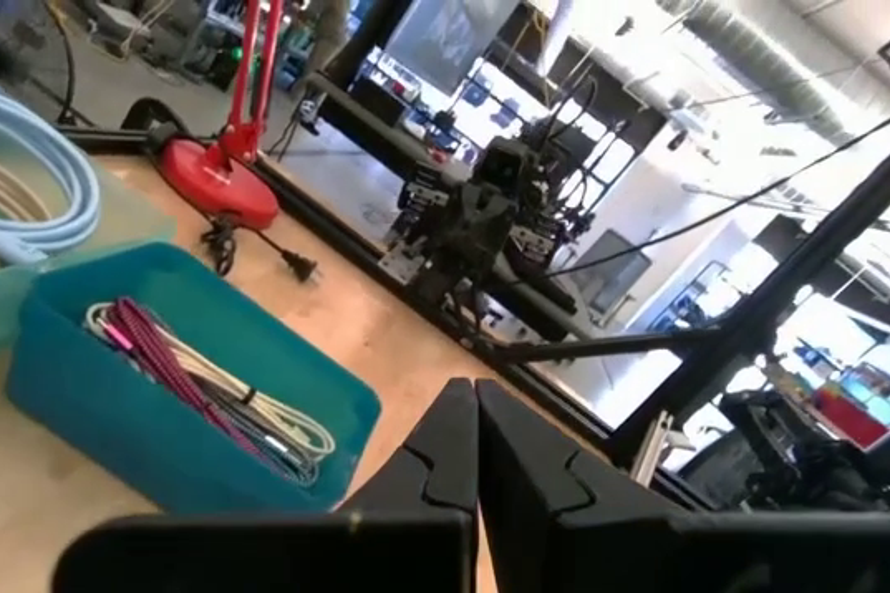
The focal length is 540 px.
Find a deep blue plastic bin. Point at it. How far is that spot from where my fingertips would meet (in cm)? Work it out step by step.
Where the fingertips would meet: at (470, 397), depth ≈ 11.0 cm
Deep blue plastic bin: at (75, 386), depth ≈ 25.4 cm
Forward = object depth - fingertip depth = 25.4 - 11.0 = 14.4 cm
Right of the fingertips ≈ -17.5 cm
Down from the fingertips ≈ 2.1 cm
Total distance = √(forward² + right² + down²) = √(14.4² + (-17.5)² + 2.1²) = 22.8 cm
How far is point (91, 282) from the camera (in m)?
0.301
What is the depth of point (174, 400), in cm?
24.8
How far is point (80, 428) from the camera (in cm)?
26.3
